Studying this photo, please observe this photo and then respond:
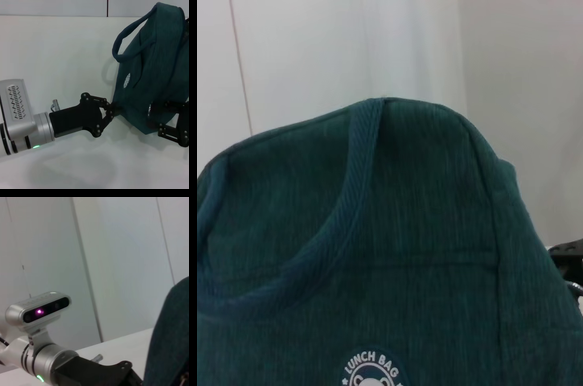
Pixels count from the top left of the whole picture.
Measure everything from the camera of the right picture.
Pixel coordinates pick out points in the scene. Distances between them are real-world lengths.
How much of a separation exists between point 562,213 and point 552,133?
25.6 centimetres

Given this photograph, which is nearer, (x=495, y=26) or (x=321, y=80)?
(x=321, y=80)

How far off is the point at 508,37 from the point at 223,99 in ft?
3.952

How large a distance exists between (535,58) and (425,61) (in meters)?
0.494

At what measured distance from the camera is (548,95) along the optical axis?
1.541 m

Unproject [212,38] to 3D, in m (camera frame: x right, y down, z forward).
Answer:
(-0.195, -0.171, 0.545)

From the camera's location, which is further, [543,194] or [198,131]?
[543,194]

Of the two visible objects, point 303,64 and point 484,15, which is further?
point 484,15

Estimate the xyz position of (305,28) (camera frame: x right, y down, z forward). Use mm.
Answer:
(-123, -240, 718)

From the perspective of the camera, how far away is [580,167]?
1543 mm

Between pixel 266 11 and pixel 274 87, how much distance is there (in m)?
0.096

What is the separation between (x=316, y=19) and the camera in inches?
29.46

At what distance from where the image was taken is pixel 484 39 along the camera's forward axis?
157.2cm

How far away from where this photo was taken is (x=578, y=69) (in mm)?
1508

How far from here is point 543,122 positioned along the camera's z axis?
1556mm

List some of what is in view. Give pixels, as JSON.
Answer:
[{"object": "bag", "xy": [377, 265]}]

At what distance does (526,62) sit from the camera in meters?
1.546

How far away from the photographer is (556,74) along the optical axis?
152.7 centimetres
